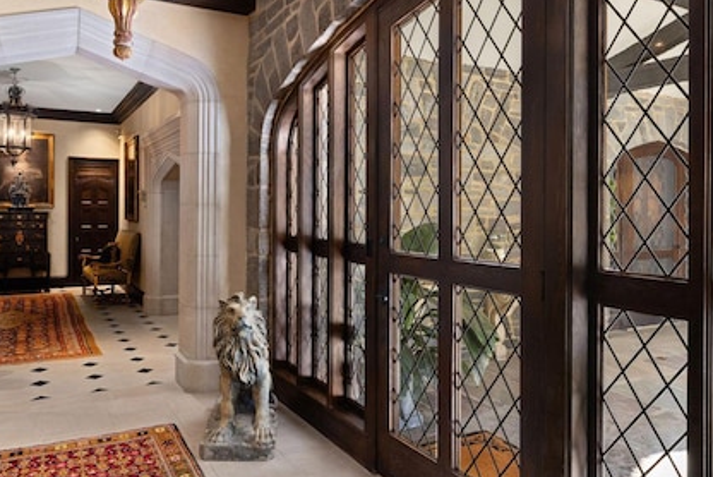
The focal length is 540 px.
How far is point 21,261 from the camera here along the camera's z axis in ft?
28.1

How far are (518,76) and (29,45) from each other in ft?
10.6

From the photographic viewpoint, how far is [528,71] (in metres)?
2.07

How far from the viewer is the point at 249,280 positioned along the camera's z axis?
4222mm

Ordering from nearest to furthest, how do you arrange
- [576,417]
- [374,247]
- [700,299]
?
[700,299], [576,417], [374,247]

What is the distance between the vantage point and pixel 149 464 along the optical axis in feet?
9.63

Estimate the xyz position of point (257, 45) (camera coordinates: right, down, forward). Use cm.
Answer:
(-77, -149, 402)

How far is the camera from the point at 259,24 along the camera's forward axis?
3998mm

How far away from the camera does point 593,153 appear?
195 centimetres

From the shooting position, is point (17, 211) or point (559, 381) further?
point (17, 211)

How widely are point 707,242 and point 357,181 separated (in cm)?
197

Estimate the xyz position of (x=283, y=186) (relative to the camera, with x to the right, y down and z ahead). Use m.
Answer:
(-0.56, -0.40, 3.99)

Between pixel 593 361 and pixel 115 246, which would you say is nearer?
pixel 593 361

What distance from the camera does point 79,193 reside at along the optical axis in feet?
30.3

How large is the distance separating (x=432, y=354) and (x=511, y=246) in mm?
992

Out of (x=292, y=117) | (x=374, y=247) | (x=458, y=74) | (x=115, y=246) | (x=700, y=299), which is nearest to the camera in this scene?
(x=700, y=299)

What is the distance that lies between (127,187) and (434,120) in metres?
7.38

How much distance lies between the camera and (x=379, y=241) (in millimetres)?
2911

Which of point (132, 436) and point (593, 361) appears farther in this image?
point (132, 436)

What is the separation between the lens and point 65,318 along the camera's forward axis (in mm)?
6660

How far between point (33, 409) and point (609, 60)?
159 inches

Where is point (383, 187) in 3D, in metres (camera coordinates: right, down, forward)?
(0.13, -0.27, 2.86)

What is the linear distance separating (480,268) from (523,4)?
3.47ft
